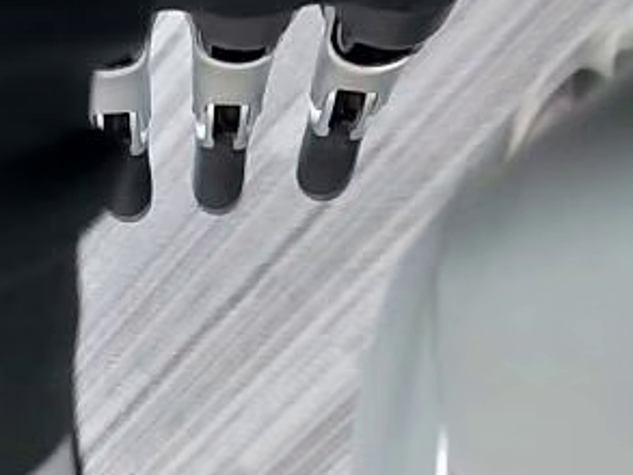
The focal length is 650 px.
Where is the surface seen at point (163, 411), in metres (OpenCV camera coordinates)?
(-0.148, 0.171, 0.618)

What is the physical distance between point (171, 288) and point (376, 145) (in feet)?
0.77

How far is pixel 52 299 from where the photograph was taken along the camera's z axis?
2.25 inches

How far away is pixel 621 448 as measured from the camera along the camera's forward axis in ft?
0.34

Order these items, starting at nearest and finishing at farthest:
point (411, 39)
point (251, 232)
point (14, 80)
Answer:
point (14, 80) < point (411, 39) < point (251, 232)

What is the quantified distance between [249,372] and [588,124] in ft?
1.66

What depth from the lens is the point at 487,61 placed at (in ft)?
1.86

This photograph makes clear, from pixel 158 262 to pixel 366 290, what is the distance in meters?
0.21

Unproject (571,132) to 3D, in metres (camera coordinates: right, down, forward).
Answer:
(0.043, -0.018, 0.126)

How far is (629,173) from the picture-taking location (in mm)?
111

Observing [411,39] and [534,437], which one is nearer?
[534,437]

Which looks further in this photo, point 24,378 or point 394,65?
point 394,65

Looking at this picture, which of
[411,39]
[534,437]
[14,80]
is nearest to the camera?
[14,80]

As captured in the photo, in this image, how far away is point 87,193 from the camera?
0.06m

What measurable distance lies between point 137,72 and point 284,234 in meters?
0.47

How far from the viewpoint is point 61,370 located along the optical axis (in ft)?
0.20

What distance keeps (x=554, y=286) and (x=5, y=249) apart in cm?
8.9

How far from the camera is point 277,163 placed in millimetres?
616

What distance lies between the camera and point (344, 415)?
0.56 metres

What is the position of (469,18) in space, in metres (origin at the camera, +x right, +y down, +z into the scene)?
(0.120, -0.177, 0.576)

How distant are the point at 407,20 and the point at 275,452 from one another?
510 millimetres

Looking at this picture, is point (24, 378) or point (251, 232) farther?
point (251, 232)

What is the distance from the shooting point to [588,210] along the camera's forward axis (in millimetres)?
114
